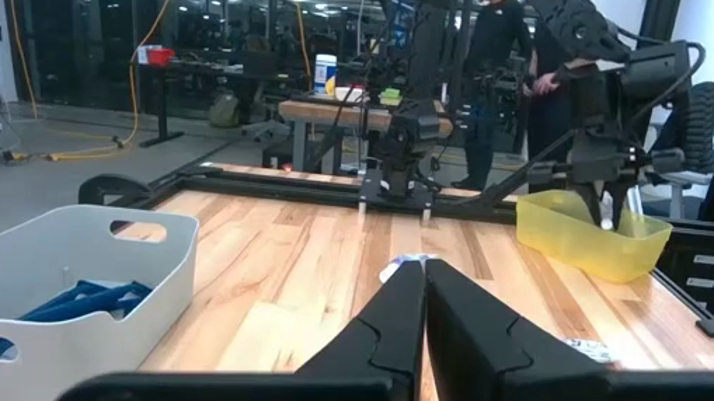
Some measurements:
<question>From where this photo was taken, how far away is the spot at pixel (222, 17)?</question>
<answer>398cm.</answer>
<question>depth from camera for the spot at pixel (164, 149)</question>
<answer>388cm.</answer>
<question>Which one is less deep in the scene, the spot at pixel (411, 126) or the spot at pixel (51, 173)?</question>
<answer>The spot at pixel (411, 126).</answer>
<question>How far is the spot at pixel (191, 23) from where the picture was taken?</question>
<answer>405cm.</answer>
